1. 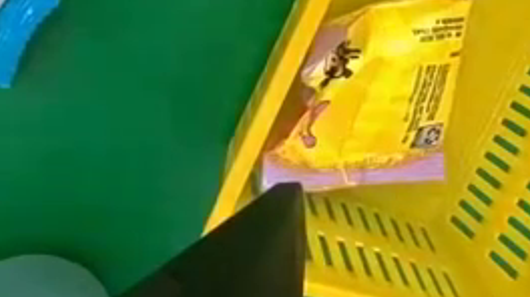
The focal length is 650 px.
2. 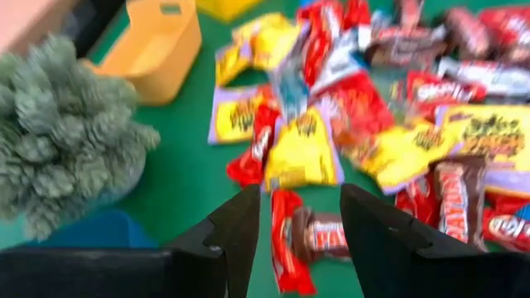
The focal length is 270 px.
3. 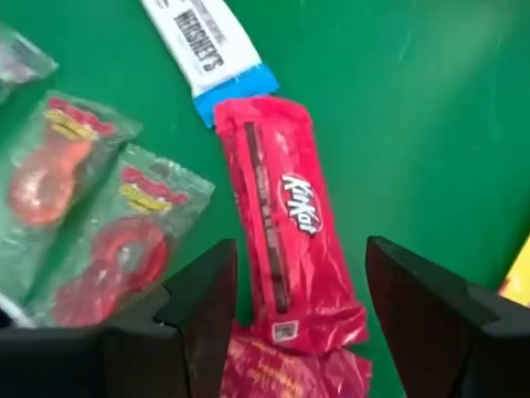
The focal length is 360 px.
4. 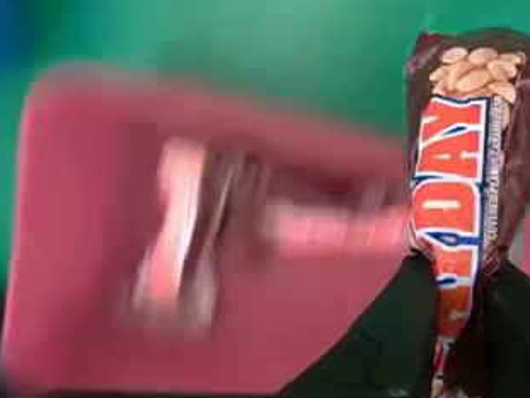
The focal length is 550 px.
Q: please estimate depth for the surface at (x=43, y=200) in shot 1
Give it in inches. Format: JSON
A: {"result_in": 8.7}
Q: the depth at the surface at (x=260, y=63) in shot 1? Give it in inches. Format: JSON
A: {"result_in": 8.6}
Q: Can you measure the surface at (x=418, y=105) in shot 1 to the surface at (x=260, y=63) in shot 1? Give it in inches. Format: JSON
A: {"result_in": 2.1}
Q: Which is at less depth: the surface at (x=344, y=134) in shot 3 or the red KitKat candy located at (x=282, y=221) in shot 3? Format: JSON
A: {"result": "red KitKat candy located at (x=282, y=221) in shot 3"}
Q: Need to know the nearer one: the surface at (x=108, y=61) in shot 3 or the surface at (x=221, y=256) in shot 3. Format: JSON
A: {"result": "surface at (x=221, y=256) in shot 3"}
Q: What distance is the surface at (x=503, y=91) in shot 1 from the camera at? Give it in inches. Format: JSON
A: {"result_in": 9.3}
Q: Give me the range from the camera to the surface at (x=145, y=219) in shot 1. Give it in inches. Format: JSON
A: {"result_in": 9.1}
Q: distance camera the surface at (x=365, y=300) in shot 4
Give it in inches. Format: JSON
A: {"result_in": 10.8}
